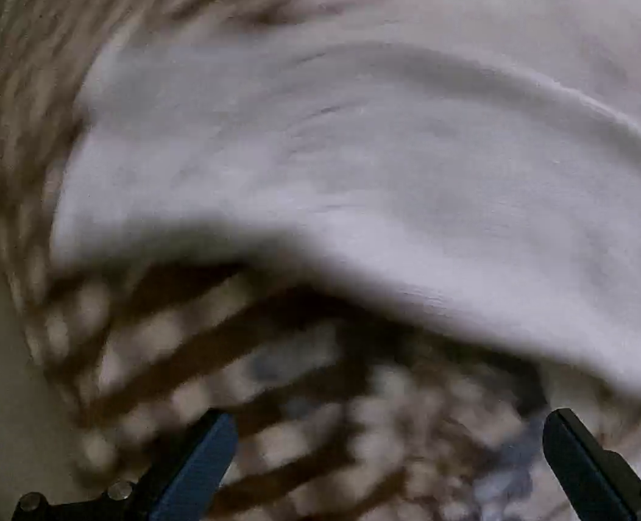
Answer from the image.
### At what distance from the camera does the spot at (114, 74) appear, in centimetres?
approximately 11.7cm

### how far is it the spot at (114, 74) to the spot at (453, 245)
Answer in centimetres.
approximately 14.6cm

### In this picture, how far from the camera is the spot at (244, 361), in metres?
approximately 0.124m

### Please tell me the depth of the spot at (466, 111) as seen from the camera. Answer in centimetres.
approximately 11.9cm

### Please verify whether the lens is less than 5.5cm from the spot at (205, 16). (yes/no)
no

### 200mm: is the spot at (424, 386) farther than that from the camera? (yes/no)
no

